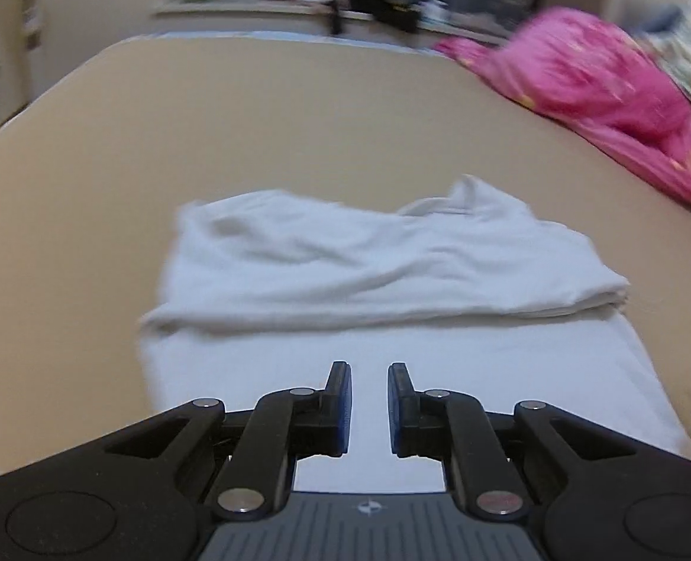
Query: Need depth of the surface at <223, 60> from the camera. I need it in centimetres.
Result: Around 107.3 cm.
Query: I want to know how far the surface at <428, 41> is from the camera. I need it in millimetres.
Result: It's 1912 mm away.
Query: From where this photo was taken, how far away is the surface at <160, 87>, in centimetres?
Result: Its depth is about 86.6 cm.
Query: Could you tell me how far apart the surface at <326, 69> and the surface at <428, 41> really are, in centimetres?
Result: Close to 111.1 cm.
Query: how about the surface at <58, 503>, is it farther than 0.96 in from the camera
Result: Yes.
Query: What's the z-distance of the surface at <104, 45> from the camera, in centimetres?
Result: About 167.9 cm.
